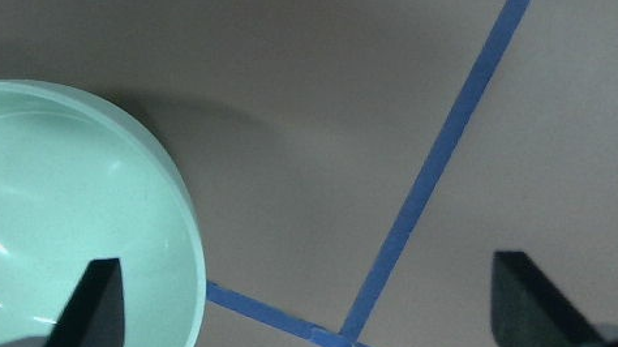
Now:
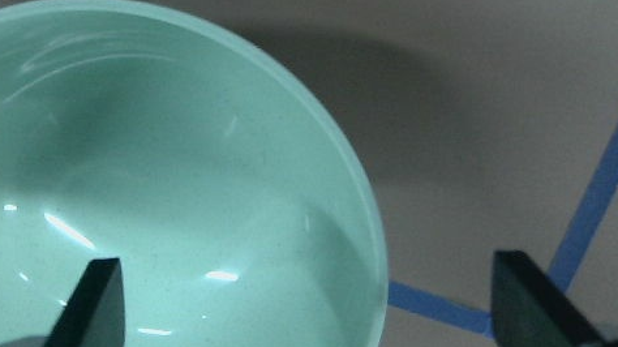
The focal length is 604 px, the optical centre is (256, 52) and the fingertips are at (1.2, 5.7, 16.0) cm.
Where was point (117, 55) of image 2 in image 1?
[37, 111]
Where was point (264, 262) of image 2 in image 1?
[137, 274]
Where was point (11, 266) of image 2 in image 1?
out of view
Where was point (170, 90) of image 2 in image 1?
[76, 137]
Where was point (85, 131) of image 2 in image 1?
[6, 163]
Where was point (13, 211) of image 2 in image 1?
out of view
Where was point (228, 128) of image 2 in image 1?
[116, 173]
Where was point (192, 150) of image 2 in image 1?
[91, 183]
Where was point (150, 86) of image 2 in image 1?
[60, 133]
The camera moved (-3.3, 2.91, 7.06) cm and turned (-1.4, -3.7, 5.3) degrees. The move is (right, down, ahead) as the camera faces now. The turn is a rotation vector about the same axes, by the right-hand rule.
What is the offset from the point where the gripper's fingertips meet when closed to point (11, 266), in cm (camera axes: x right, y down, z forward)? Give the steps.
Same point in image 1: out of view, so can't triangulate
Depth ~ 20.4 cm
Right of the camera = (x - centre x) * depth / focal length = (11 - 256) * 20.4 / 604 = -8.3 cm
Down from the camera = (y - centre y) * depth / focal length = (266 - 52) * 20.4 / 604 = 7.2 cm
From the fingertips = (right, down, depth) - fingertips = (-8.3, 7.2, 20.4) - (1.2, 5.7, 16.0) = (-9.5, 1.5, 4.4) cm
Is that point where the fingertips would close? no
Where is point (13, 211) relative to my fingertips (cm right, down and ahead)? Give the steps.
Same point in image 1: out of view, so can't triangulate
Depth ~ 20.7 cm
Right of the camera = (x - centre x) * depth / focal length = (13 - 256) * 20.7 / 604 = -8.3 cm
Down from the camera = (y - centre y) * depth / focal length = (211 - 52) * 20.7 / 604 = 5.4 cm
From the fingertips = (right, down, depth) - fingertips = (-8.3, 5.4, 20.7) - (1.2, 5.7, 16.0) = (-9.5, -0.3, 4.7) cm
Is that point where the fingertips would close? no
